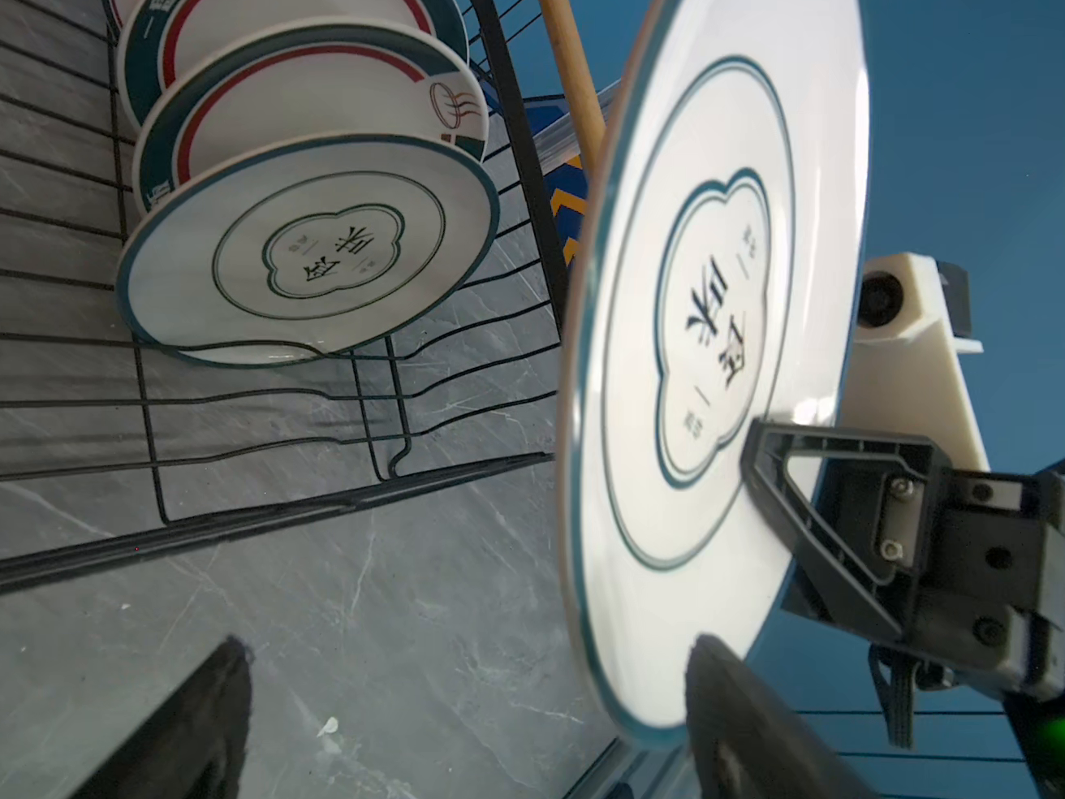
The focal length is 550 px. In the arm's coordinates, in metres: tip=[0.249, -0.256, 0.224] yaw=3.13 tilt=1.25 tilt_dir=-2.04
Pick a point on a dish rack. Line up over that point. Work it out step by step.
Dish rack: at (12, 410)
Spot straight below the gripper: (6, 702)
Gap right in the picture ~ -0.035 m
Gap up in the picture ~ 0.098 m
Picture right, in the arm's axes = (cos(yaw), sin(yaw)) = (cos(3.13), sin(3.13)) = (-1.000, 0.012)
Picture up, in the arm's axes = (-sin(yaw), cos(yaw)) = (-0.012, -1.000)
Move = gap right * picture right + gap up * picture up = -0.035 * (-1.000, 0.012) + 0.098 * (-0.012, -1.000) = (0.034, -0.098) m
New position = tip + move = (0.249, -0.256) + (0.034, -0.098) = (0.283, -0.354) m
Length of the move = sqrt(0.034**2 + (-0.098)**2) = 0.104 m
Lined up already (within 0.02 m)? 0.104 >= 0.02, so no
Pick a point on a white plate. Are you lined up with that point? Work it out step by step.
White plate: at (325, 75)
Spot straight below the gripper: (6, 702)
Gap right in the picture ~ -0.007 m (measured parallel to the ground, though from here the point appears right of the landing spot)
Gap up in the picture ~ 0.224 m
Picture right, in the arm's axes = (cos(yaw), sin(yaw)) = (cos(3.13), sin(3.13)) = (-1.000, 0.012)
Picture up, in the arm's axes = (-sin(yaw), cos(yaw)) = (-0.012, -1.000)
Move = gap right * picture right + gap up * picture up = -0.007 * (-1.000, 0.012) + 0.224 * (-0.012, -1.000) = (0.004, -0.224) m
New position = tip + move = (0.249, -0.256) + (0.004, -0.224) = (0.253, -0.480) m
Length of the move = sqrt(0.004**2 + (-0.224)**2) = 0.224 m
Lined up (within 0.02 m)? 0.224 >= 0.02, so no
